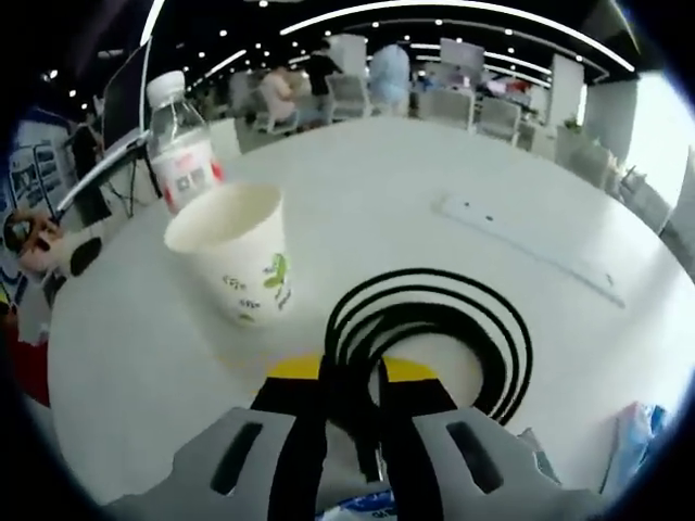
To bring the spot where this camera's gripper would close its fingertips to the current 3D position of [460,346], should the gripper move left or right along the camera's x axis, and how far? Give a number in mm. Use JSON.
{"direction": "right", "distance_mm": 59}

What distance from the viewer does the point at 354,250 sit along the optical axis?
0.20 metres

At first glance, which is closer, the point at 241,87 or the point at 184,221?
the point at 184,221

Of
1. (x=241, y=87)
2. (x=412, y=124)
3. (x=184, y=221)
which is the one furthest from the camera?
(x=241, y=87)

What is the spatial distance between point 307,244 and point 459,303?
0.454 ft

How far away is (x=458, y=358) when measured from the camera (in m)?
0.12

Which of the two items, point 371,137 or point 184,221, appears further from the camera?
point 371,137

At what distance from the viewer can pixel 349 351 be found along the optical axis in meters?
0.13

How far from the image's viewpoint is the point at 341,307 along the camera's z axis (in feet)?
0.50

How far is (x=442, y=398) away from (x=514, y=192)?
349mm

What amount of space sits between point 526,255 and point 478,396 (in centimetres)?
15.7

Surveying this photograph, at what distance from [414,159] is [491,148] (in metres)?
0.31

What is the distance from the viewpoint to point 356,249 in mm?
201

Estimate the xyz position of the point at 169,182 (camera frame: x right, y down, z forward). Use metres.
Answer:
(-0.134, -0.054, 0.125)

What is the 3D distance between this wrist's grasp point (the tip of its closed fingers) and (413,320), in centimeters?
3.4

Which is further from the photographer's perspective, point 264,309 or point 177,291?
point 177,291

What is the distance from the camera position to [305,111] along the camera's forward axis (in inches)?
86.32

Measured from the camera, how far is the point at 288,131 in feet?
7.42

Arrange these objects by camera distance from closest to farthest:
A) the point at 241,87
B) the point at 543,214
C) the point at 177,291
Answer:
the point at 177,291
the point at 543,214
the point at 241,87

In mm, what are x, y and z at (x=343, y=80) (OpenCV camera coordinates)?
(-75, -1659, 1719)

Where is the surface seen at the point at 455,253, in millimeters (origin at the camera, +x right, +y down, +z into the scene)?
(93, -3, 192)

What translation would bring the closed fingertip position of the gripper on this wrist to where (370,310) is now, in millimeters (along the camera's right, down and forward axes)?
(2, -19, 25)

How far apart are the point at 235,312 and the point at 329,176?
0.25 metres

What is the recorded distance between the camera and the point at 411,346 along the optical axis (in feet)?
0.43

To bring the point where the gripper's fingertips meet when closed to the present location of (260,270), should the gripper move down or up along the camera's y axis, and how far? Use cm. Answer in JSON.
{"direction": "up", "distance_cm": 4.8}

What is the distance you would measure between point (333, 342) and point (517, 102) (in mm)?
6004

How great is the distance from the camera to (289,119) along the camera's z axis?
2.12m
